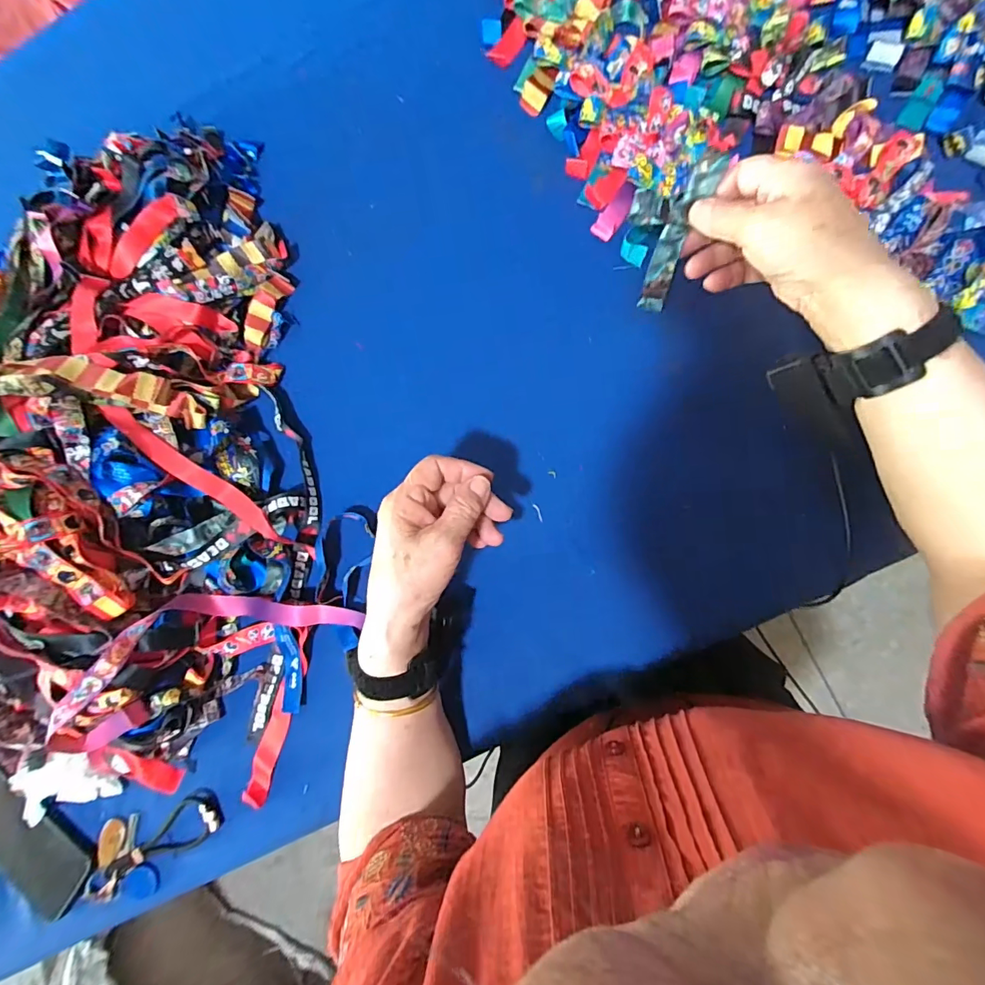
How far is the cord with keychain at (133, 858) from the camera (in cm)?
45.1
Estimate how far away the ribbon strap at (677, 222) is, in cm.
36.6
